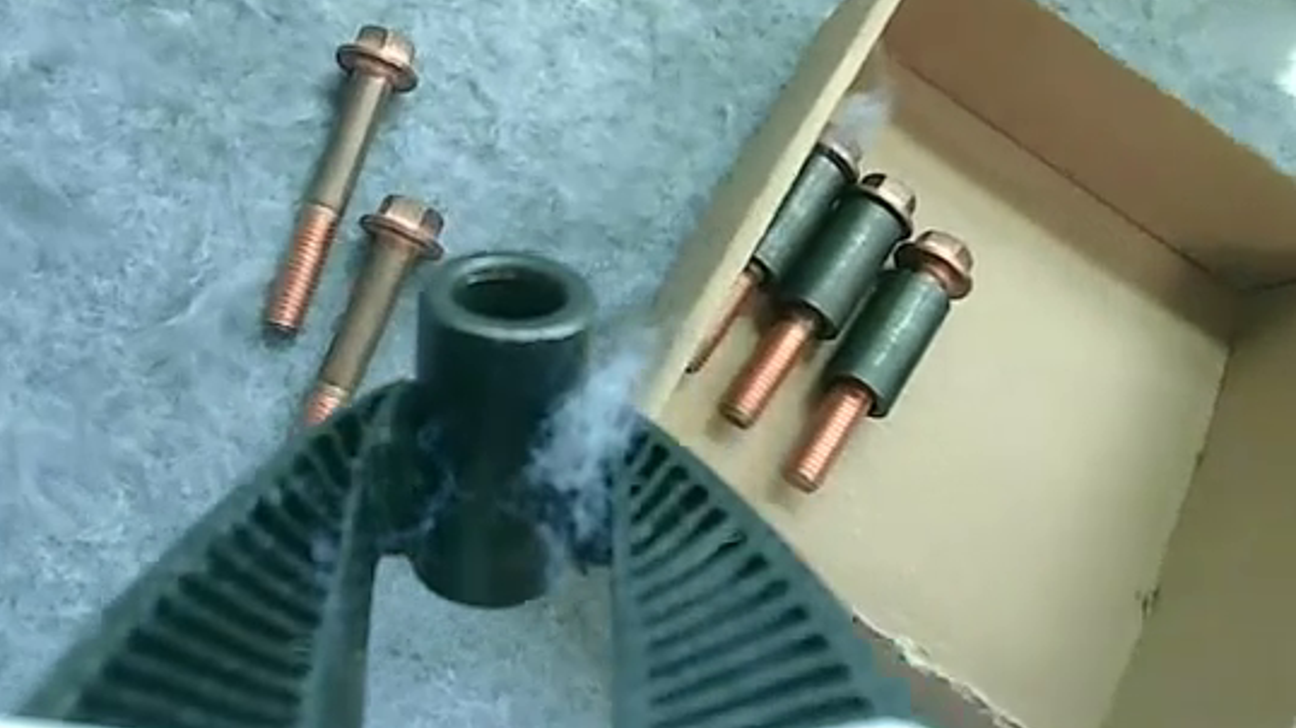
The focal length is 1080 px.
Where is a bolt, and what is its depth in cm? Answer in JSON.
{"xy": [376, 59], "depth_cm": 25.6}
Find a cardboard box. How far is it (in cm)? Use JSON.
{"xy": [1058, 533], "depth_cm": 27.6}
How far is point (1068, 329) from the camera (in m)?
0.29
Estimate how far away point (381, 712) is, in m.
0.23
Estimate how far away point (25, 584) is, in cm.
22.0
